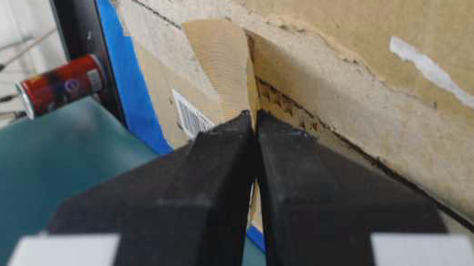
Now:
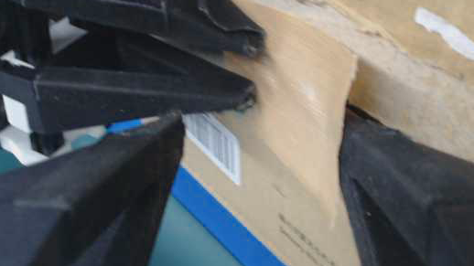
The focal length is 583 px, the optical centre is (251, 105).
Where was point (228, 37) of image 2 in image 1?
moved
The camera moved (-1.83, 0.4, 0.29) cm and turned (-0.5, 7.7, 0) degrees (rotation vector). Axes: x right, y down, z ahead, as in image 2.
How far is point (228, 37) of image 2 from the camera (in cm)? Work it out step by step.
Match in image 1: it moved, so can't triangulate
Estimated depth ≈ 13.9 cm
